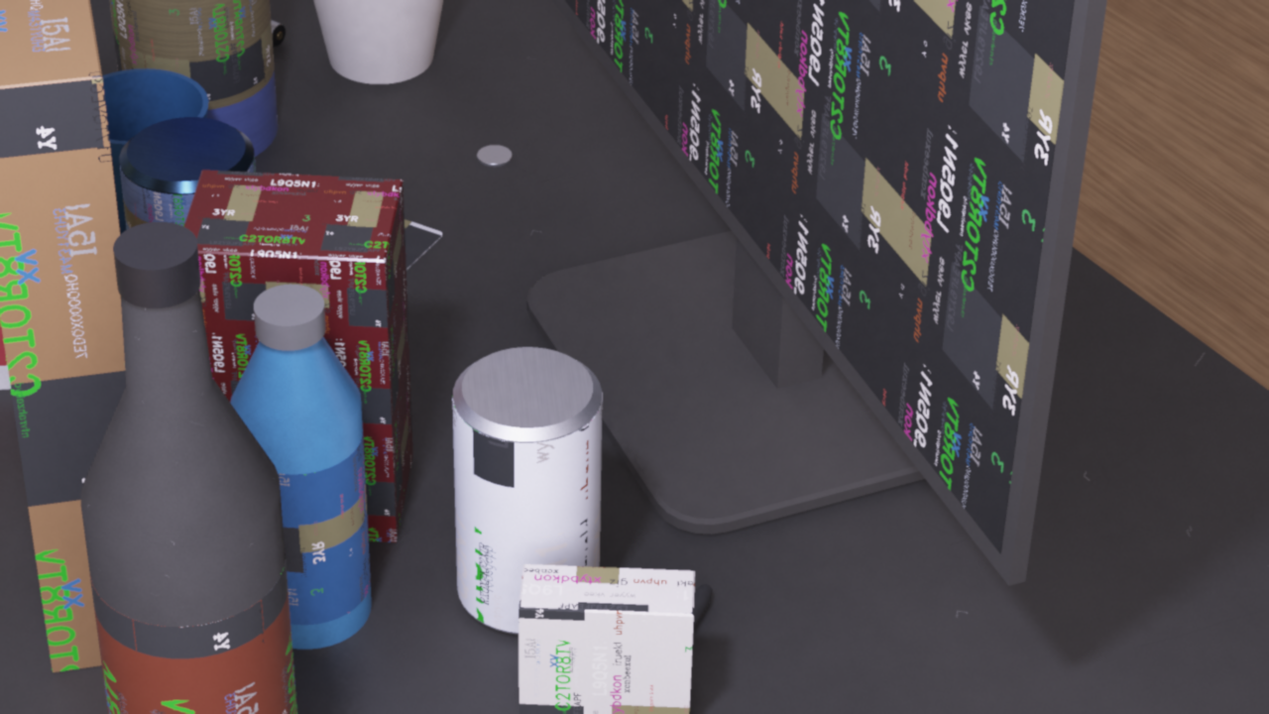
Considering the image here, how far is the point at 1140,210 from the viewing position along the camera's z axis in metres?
2.83

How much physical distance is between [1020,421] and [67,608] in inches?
16.82

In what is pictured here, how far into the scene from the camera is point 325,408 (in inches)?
47.41

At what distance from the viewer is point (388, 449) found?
1.30 meters

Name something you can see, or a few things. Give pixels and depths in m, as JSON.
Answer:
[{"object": "bottle", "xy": [182, 513], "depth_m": 1.043}, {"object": "can", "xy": [523, 474], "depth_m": 1.223}]

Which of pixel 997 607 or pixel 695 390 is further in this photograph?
pixel 695 390

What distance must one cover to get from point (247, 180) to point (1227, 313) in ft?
5.24

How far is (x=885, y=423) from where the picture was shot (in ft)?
4.19

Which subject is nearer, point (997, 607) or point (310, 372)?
point (310, 372)

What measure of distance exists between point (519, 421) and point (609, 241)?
33.5 cm

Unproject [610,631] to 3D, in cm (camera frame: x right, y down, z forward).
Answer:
(-1.0, 11.8, 120.5)

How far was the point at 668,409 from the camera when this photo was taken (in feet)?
4.61

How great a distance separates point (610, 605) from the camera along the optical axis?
1201 millimetres

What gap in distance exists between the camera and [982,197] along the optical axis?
113.5 cm

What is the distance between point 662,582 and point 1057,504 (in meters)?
0.25

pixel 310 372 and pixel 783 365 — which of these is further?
pixel 783 365

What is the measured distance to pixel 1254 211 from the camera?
2.83m

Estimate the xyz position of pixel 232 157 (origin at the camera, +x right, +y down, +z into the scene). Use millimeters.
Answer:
(-197, -98, 1375)
